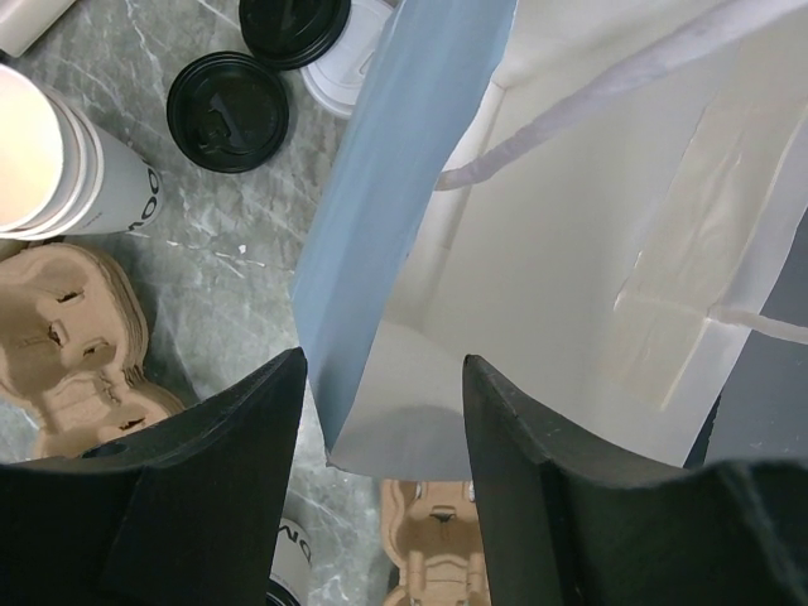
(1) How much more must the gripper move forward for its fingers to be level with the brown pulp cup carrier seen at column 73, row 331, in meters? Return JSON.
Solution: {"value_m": 0.139}
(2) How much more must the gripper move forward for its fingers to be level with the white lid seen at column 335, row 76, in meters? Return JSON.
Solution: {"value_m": 0.284}
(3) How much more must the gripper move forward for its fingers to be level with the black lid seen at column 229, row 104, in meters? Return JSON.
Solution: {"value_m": 0.282}
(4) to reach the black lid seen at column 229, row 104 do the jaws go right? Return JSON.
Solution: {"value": false}
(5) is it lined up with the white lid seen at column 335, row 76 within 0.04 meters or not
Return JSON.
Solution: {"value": false}
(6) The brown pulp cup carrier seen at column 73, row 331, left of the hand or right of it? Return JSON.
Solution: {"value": "left"}
